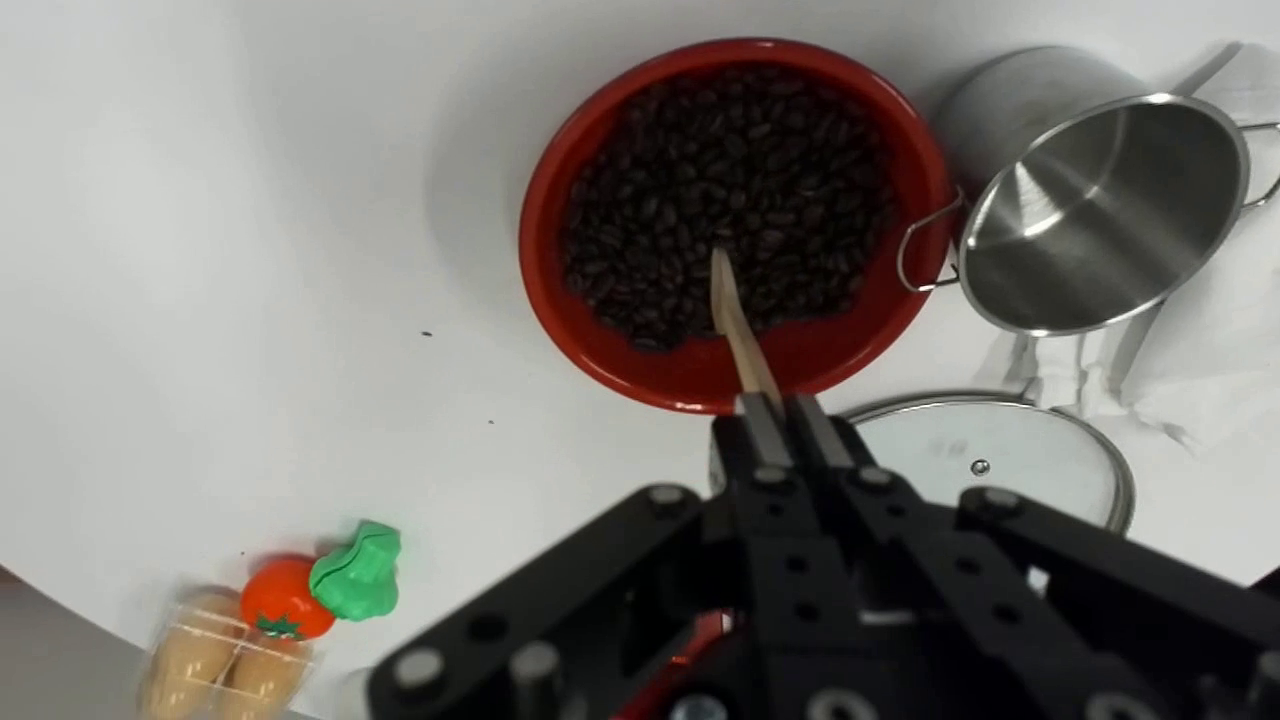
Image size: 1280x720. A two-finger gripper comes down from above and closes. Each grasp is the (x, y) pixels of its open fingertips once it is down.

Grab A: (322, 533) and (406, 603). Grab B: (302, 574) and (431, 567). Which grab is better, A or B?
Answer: A

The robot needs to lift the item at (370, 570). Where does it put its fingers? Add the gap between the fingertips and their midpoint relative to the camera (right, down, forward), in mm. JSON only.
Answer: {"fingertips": [[297, 553], [421, 576]], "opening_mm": 79, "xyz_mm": [-180, 133, 476]}

